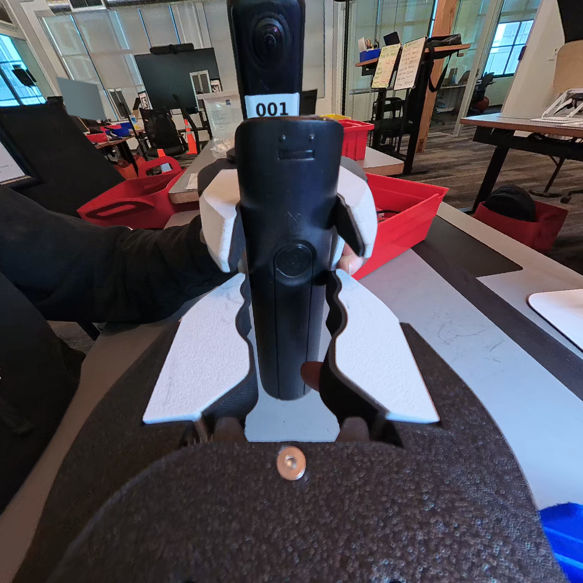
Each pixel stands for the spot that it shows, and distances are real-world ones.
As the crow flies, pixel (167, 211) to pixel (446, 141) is 19 ft.
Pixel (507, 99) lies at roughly 12 ft from the camera.
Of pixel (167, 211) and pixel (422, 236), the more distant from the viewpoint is pixel (167, 211).
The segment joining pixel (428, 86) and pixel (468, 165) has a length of 4 ft.
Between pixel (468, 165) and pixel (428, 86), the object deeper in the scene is pixel (468, 165).
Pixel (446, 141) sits 15 ft from the camera.
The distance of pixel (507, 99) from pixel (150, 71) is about 20 ft.
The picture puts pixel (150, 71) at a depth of 15 ft.
